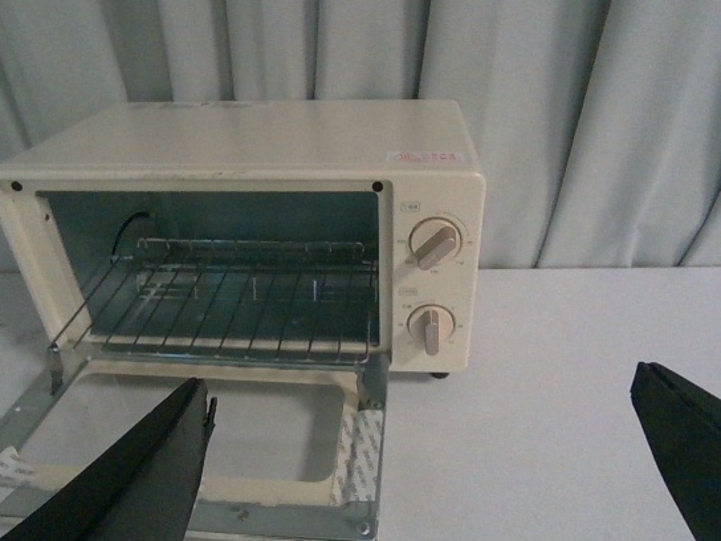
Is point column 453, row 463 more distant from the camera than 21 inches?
No
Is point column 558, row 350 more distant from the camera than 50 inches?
No
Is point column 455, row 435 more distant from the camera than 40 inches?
No
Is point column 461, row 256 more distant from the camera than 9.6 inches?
Yes
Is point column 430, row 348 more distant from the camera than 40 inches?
No
